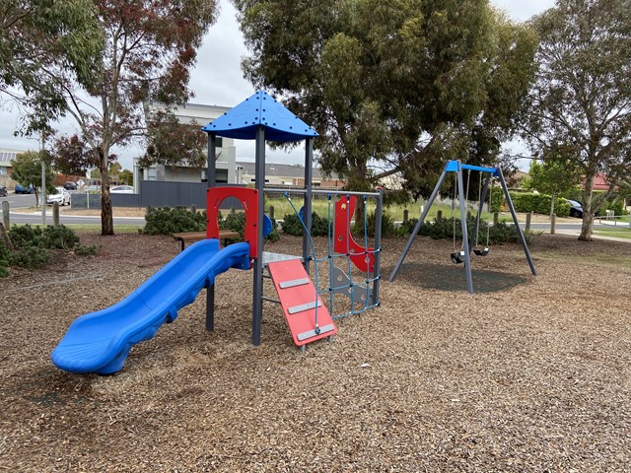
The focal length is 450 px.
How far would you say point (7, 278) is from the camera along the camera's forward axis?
6.75 metres

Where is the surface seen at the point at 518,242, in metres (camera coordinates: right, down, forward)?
(6.15, 0.19, 13.61)

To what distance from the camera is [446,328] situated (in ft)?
16.3

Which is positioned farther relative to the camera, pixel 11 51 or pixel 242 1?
pixel 242 1

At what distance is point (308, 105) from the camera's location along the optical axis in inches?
488

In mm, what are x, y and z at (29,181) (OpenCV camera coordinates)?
(-20472, -3911, 32031)

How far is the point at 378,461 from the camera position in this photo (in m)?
2.43

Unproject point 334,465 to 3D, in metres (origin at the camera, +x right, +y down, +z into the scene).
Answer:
(0.10, 1.22, 2.38)

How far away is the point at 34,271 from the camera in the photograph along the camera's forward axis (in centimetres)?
734

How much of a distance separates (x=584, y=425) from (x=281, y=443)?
1949 mm

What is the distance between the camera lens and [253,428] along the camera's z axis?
108 inches

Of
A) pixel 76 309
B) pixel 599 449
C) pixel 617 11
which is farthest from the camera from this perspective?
pixel 617 11

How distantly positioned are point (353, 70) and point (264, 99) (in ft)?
23.0

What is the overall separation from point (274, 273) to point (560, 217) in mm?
36020

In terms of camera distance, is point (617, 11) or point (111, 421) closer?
point (111, 421)

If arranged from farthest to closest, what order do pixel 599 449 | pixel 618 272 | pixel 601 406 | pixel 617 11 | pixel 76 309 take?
1. pixel 617 11
2. pixel 618 272
3. pixel 76 309
4. pixel 601 406
5. pixel 599 449

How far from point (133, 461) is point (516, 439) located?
86.2 inches

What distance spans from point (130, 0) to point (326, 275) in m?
8.10

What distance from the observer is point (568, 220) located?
31.7 m

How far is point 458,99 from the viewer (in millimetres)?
10711

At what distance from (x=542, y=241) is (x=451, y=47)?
24.5 feet

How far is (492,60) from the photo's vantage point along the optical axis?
1145cm

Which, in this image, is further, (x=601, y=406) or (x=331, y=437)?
(x=601, y=406)
